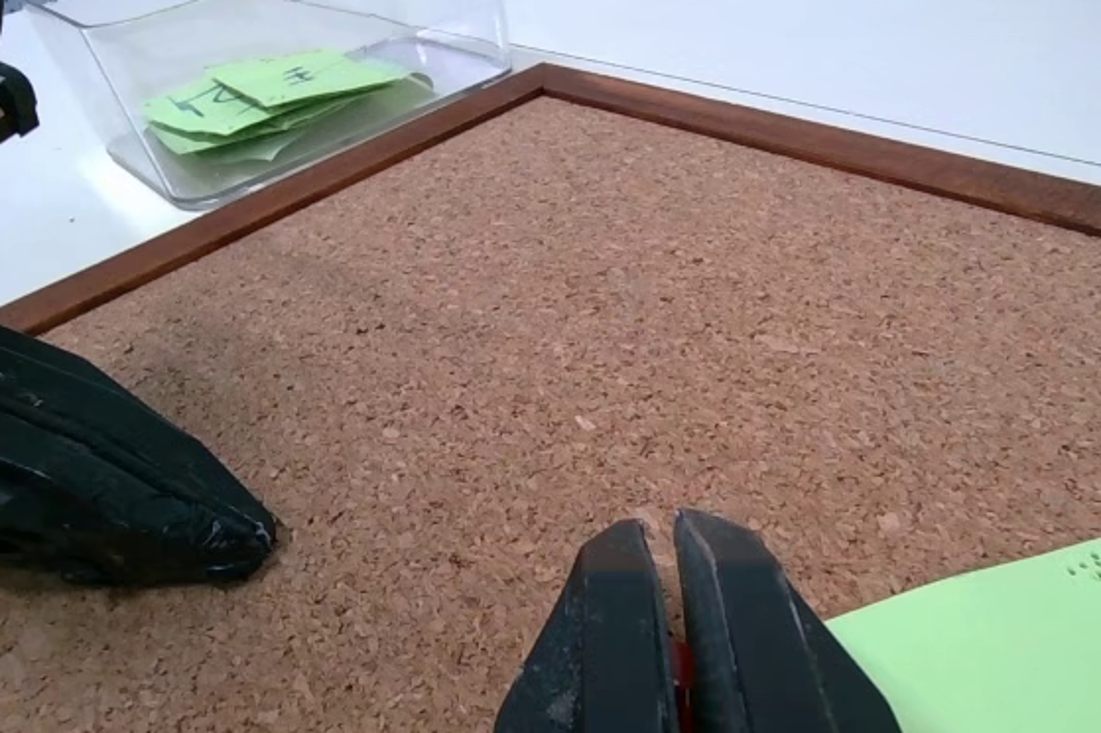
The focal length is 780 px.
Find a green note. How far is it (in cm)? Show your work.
Pixel: (270, 81)
Edge pixels: (231, 88), (391, 64)
Span in pixels = √((391 - 231)² + (88 - 64)²) = 162 px
Real span ≈ 5.6 cm
Distance = focal length · real span / span in pixels = 780 · 5.6 / 162 = 27.0 cm
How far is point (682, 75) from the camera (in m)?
0.279
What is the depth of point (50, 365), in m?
0.121
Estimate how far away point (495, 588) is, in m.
0.113
